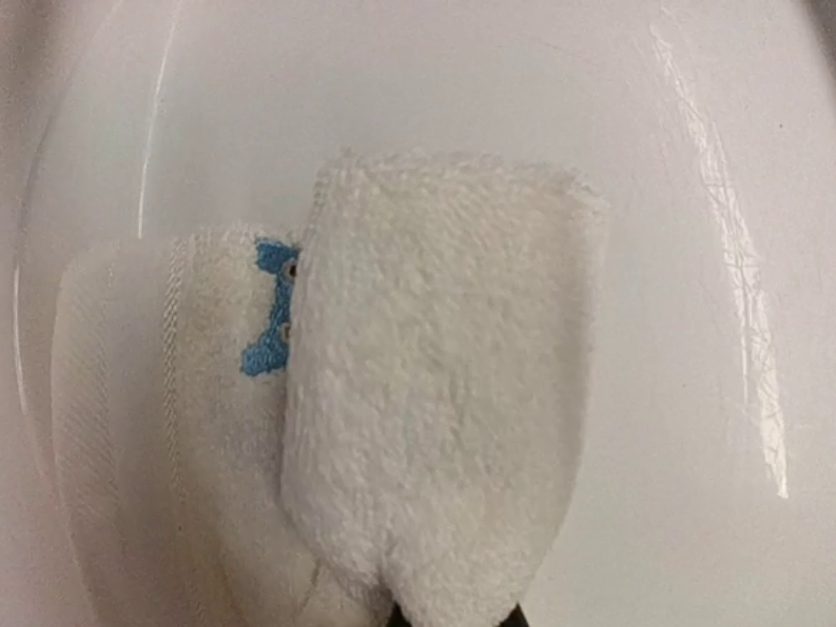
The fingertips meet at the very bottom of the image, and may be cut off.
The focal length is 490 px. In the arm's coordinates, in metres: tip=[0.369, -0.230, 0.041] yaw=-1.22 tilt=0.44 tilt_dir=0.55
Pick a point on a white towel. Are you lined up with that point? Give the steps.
White towel: at (444, 299)
Going straight down, the gripper lands at: (457, 605)
Error right in the picture ≈ 0.001 m
Error up in the picture ≈ 0.060 m
Picture right, in the arm's axes = (cos(yaw), sin(yaw)) = (cos(-1.22), sin(-1.22)) = (0.344, -0.939)
Picture up, in the arm's axes = (-sin(yaw), cos(yaw)) = (0.939, 0.344)
Move = error right * picture right + error up * picture up = 0.001 * (0.344, -0.939) + 0.060 * (0.939, 0.344) = (0.057, 0.020) m
New position = tip + move = (0.369, -0.230) + (0.057, 0.020) = (0.426, -0.210) m
Length of the move = sqrt(0.057^2 + 0.020^2) = 0.060 m
Lined up (within 0.02 m)? 0.060 >= 0.02, so no
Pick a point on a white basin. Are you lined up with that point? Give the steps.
White basin: at (736, 550)
Going straight down, the gripper lands at: (457, 605)
Error right in the picture ≈ 0.076 m
Error up in the picture ≈ -0.004 m
Picture right, in the arm's axes = (cos(yaw), sin(yaw)) = (cos(-1.22), sin(-1.22)) = (0.344, -0.939)
Picture up, in the arm's axes = (-sin(yaw), cos(yaw)) = (0.939, 0.344)
Move = error right * picture right + error up * picture up = 0.076 * (0.344, -0.939) + (-0.004) * (0.939, 0.344) = (0.022, -0.073) m
New position = tip + move = (0.369, -0.230) + (0.022, -0.073) = (0.391, -0.303) m
Length of the move = sqrt(0.022^2 + (-0.073)^2) = 0.076 m
Lined up (within 0.02 m)? 0.076 >= 0.02, so no
